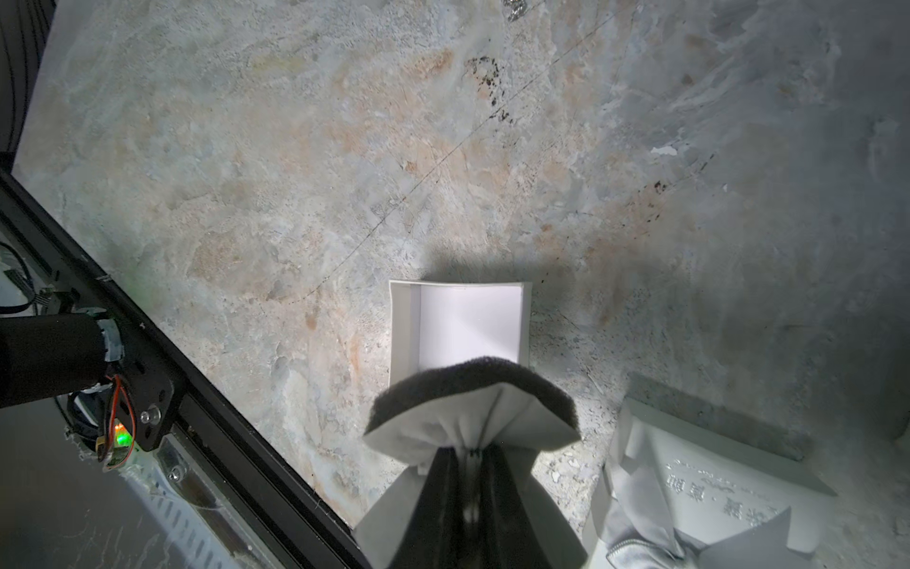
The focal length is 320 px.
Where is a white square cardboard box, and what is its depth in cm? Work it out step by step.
Position in the image: (467, 324)
Edges: (391, 332), (528, 331)
Size in pixels = sqrt((528 - 391)**2 + (332 - 331)**2) = 137 px
Actual size ~ 8.1 cm
Distance = focal length * actual size / size in pixels = 320 * 8.1 / 137 = 18.9 cm
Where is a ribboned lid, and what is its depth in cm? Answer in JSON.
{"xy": [714, 487], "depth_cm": 13.2}
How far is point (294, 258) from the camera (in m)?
0.232
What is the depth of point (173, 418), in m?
0.267
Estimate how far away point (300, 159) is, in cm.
23.0
